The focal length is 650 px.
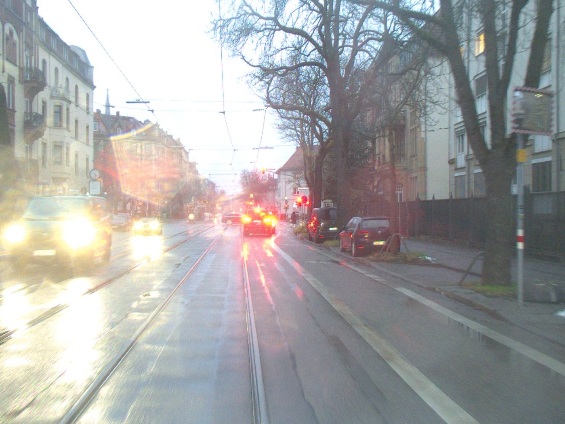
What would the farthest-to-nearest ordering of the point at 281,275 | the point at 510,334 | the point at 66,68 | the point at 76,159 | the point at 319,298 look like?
the point at 76,159
the point at 66,68
the point at 281,275
the point at 319,298
the point at 510,334

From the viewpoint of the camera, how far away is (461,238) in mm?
27592

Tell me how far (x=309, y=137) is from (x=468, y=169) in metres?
13.9

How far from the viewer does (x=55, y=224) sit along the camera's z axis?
54.8 ft

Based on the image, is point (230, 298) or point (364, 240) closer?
point (230, 298)

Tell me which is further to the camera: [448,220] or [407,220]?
[407,220]

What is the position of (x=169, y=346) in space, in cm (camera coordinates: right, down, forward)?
(-129, 146, 738)

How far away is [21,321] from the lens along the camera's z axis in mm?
8995

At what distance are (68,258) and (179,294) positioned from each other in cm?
600

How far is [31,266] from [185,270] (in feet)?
12.8

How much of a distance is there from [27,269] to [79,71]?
5675 centimetres

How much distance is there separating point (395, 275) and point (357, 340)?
9.45m

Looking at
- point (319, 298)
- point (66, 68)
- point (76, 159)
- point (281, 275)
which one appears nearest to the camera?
point (319, 298)

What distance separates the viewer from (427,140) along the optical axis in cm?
5457

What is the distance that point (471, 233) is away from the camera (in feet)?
87.1

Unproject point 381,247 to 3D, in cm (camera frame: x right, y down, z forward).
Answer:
(361, 123, 2403)

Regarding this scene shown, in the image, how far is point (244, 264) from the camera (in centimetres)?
1933

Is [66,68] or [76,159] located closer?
[66,68]

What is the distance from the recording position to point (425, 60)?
67.7ft

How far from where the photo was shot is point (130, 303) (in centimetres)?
1077

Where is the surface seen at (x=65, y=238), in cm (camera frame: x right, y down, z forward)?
(-562, 65, 1665)

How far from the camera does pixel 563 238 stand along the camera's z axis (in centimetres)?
1912

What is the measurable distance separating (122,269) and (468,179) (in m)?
30.9
